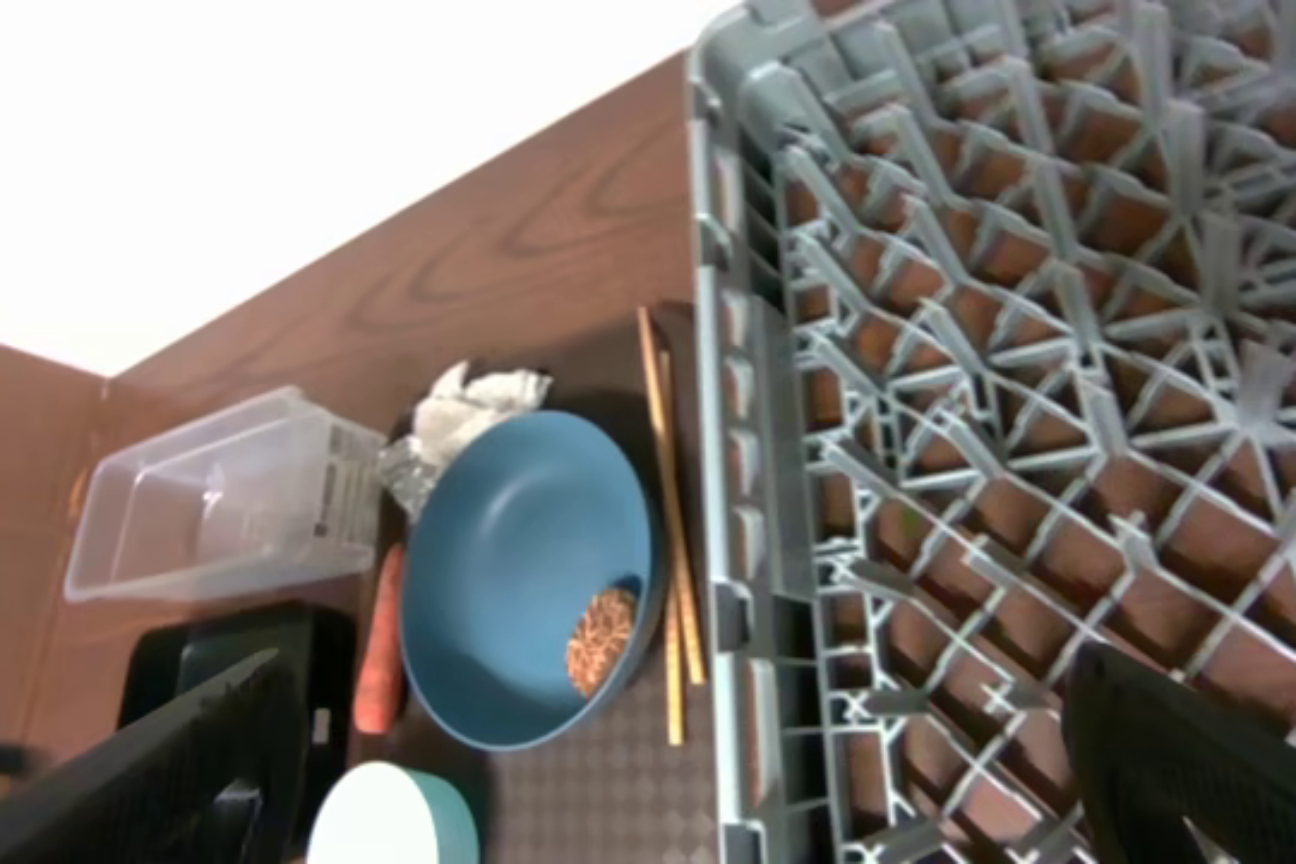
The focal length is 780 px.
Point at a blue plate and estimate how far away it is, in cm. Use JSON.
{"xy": [534, 531], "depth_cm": 53.0}
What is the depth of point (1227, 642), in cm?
30.8
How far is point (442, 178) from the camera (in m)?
0.715
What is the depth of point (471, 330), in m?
0.639
